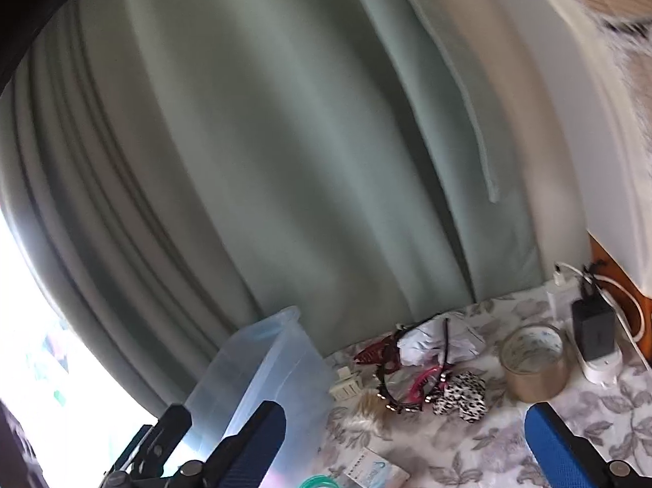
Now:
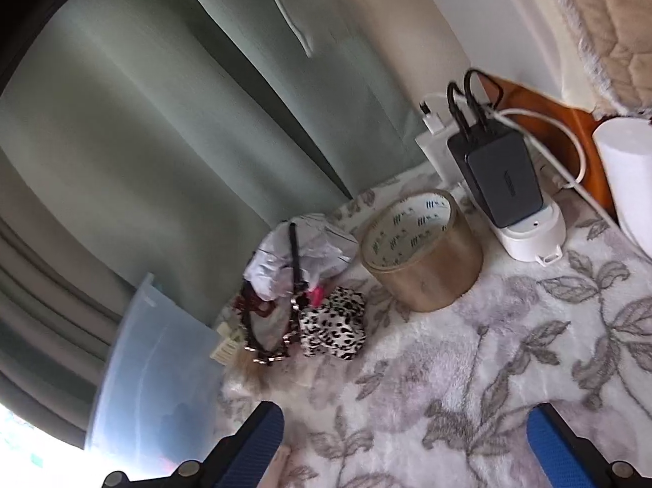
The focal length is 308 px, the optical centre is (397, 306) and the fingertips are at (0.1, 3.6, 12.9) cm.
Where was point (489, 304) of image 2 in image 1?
[569, 406]
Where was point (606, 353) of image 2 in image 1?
[629, 443]
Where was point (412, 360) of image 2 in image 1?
[516, 431]
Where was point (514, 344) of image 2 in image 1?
[579, 431]
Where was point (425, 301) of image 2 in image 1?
[531, 396]
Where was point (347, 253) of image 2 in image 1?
[477, 349]
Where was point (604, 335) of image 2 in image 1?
[630, 433]
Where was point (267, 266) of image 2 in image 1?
[423, 344]
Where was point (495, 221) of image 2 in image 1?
[584, 356]
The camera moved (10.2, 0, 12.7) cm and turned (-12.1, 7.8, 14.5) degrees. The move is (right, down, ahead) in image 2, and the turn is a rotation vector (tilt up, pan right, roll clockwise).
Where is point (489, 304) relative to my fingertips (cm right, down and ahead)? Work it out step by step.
Match in image 1: (569, 406)
Lens distortion: too large to triangulate
Estimated depth ≈ 21.0 cm
Right of the camera ≈ 6.5 cm
Down from the camera ≈ -0.1 cm
Offset = (right, down, depth) − fingertips = (6.5, -0.1, 21.0) − (0.1, 3.6, 12.9) = (6.4, -3.7, 8.1) cm
Between the fingers? no
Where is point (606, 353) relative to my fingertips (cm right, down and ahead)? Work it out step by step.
Match in image 1: (629, 443)
Lens distortion: too large to triangulate
Estimated depth ≈ 14.9 cm
Right of the camera ≈ 12.2 cm
Down from the camera ≈ 2.7 cm
Offset = (right, down, depth) − fingertips = (12.2, 2.7, 14.9) − (0.1, 3.6, 12.9) = (12.1, -0.9, 2.0) cm
Between the fingers? no
